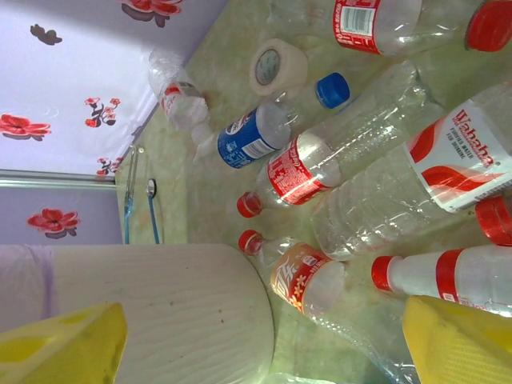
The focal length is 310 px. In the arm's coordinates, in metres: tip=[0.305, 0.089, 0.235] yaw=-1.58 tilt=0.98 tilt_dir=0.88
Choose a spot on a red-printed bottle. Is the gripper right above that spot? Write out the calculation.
Red-printed bottle: at (381, 27)
Where the gripper would land: (465, 261)
Gap right in the image ≈ -0.038 m
Gap up in the image ≈ 0.181 m
Image right, in the arm's axes = (cos(yaw), sin(yaw)) = (cos(-1.58), sin(-1.58)) = (-0.009, -1.000)
Image up, in the arm's axes = (-sin(yaw), cos(yaw)) = (1.000, -0.009)
Move = gap right × image right + gap up × image up = -0.038 × (-0.009, -1.000) + 0.181 × (1.000, -0.009) = (0.181, 0.036) m
Target = tip + move = (0.305, 0.089) + (0.181, 0.036) = (0.486, 0.125) m
Distance to move = √(0.181² + 0.036²) = 0.185 m
Lined up (within 0.02 m)? 0.185 ≥ 0.02, so no
